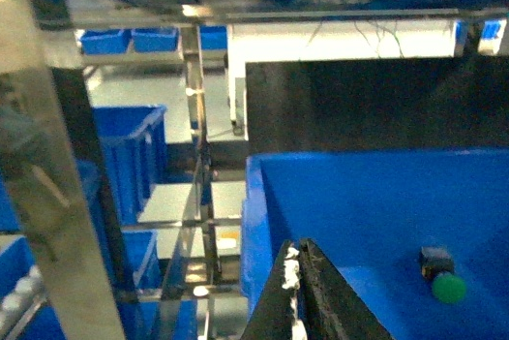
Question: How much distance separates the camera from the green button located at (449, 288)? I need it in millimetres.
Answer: 453

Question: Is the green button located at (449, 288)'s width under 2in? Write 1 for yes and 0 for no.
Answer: 1

